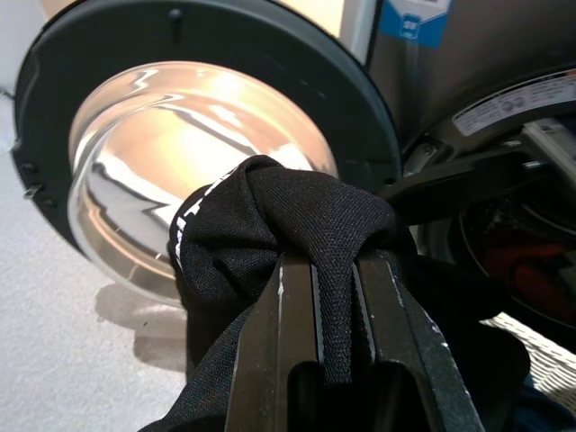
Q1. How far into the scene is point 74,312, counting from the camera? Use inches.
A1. 29.8 inches

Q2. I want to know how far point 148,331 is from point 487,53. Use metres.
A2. 0.741 metres

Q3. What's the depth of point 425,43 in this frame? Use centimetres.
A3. 31.9 centimetres

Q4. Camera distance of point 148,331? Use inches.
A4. 29.0 inches

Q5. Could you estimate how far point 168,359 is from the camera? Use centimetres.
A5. 69.8 centimetres

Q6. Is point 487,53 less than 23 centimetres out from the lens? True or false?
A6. False

